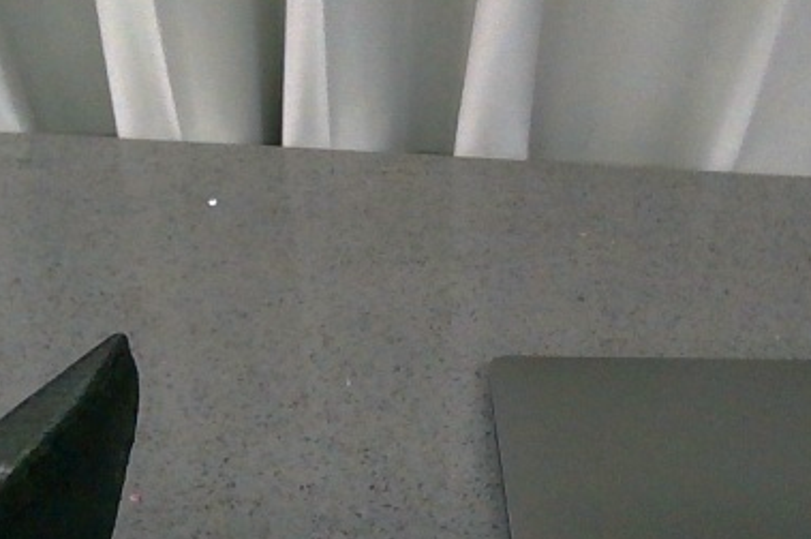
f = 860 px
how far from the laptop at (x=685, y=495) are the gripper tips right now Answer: 0.333 m
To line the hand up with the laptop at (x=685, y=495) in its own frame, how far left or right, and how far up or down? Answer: right by 0.119 m and down by 0.247 m
